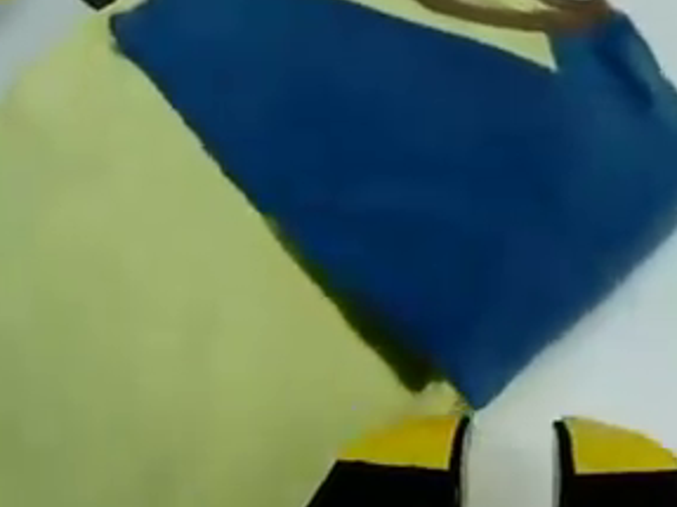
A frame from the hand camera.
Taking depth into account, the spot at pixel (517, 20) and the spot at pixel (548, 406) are 19 cm apart.
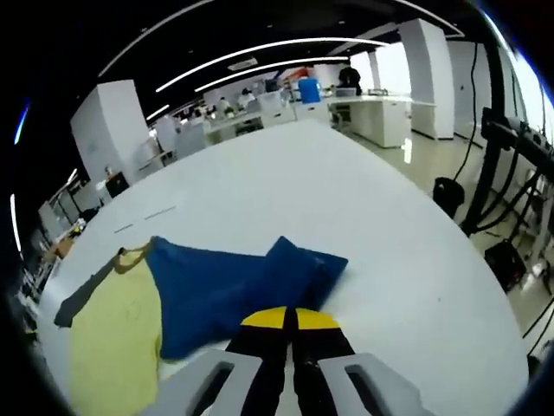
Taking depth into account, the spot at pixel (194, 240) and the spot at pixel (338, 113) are 363 cm apart.
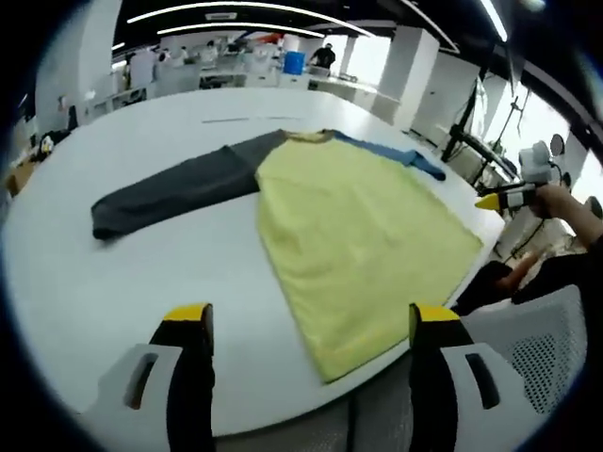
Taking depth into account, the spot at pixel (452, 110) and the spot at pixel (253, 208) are 518 cm apart.
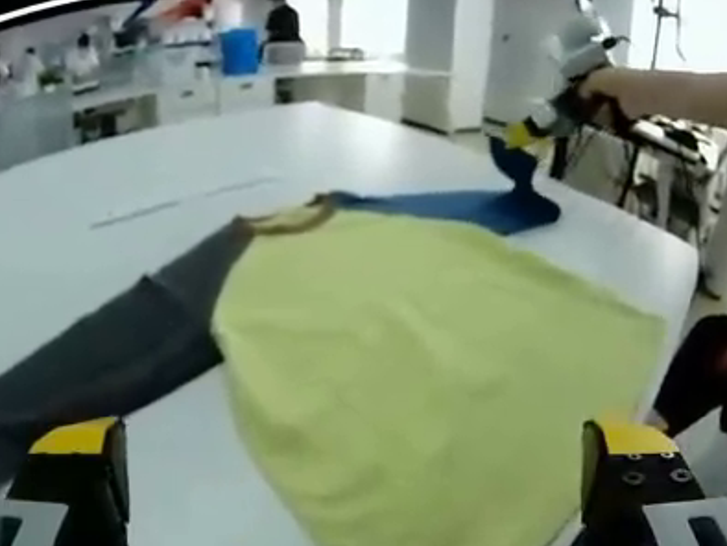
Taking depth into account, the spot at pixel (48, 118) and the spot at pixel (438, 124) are 392 cm apart.
